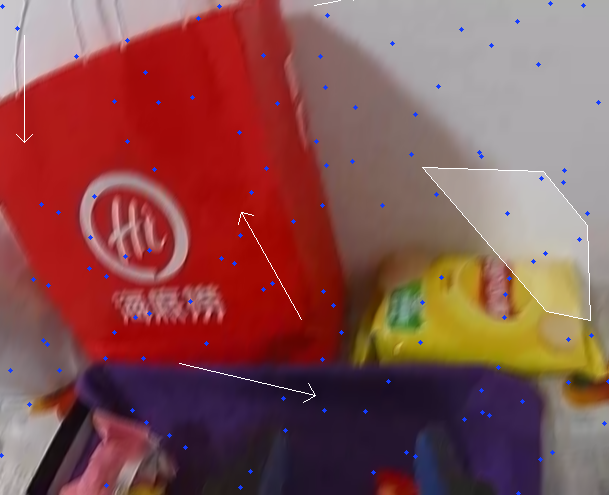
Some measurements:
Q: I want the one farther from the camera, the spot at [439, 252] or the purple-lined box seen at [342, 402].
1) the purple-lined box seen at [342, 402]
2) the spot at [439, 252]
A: 2
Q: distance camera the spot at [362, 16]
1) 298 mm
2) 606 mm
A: 1
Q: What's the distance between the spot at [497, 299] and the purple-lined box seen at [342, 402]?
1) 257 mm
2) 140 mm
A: 2
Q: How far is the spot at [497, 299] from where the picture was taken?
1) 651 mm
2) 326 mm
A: 2
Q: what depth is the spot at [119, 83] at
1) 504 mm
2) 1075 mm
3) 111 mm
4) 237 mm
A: 4
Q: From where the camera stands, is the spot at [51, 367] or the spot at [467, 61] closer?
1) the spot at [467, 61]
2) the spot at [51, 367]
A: 1
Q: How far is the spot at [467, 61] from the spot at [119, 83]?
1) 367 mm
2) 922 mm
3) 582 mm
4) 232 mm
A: 4
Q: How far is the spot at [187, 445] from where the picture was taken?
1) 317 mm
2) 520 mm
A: 1
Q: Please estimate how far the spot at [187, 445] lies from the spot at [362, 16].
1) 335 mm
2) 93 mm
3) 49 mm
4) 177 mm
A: 1
